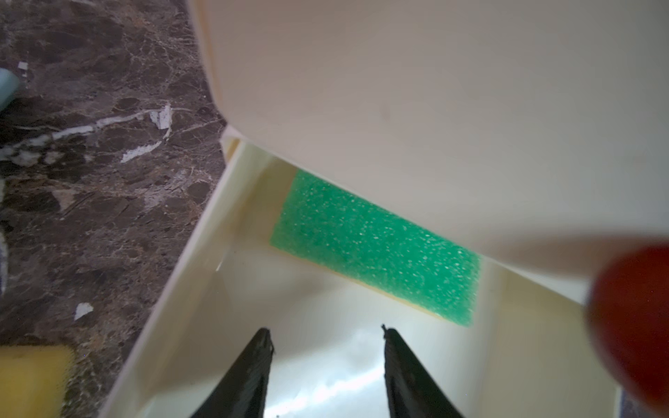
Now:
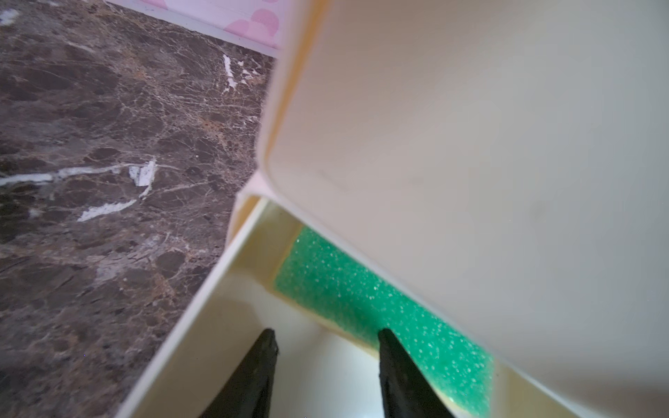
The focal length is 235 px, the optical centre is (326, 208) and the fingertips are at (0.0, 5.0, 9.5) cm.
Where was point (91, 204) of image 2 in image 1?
[127, 147]
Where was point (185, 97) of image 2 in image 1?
[184, 38]
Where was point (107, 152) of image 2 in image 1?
[129, 101]
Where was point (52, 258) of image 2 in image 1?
[110, 192]
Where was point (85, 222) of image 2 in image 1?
[126, 162]
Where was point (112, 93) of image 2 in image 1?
[120, 45]
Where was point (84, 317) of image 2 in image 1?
[143, 234]
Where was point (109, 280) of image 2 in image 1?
[155, 207]
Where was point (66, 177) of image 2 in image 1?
[103, 127]
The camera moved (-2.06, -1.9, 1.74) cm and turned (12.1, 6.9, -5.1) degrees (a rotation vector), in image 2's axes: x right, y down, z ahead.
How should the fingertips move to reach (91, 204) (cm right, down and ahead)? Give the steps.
Match in image 1: (127, 147)
Lens distortion: small, but non-square pixels can throw off triangulation
Depth ≈ 15.4 cm
Right of the camera = (x - centre x) · depth / focal length = (91 - 326) · 15.4 / 235 = -15.4 cm
Down from the camera = (y - centre y) · depth / focal length = (204 - 208) · 15.4 / 235 = -0.3 cm
From the fingertips = (right, down, depth) - fingertips = (-15.4, -0.3, 15.4) - (0.0, 5.0, 9.5) = (-15.4, -5.3, 5.9) cm
Between the fingers? no
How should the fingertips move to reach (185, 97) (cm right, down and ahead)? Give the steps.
Match in image 1: (184, 38)
Lens distortion: small, but non-square pixels can throw off triangulation
Depth ≈ 20.8 cm
Right of the camera ≈ -12.5 cm
Down from the camera ≈ -9.3 cm
From the fingertips = (right, down, depth) - fingertips = (-12.5, -9.3, 20.8) - (0.0, 5.0, 9.5) = (-12.5, -14.3, 11.3) cm
Between the fingers? no
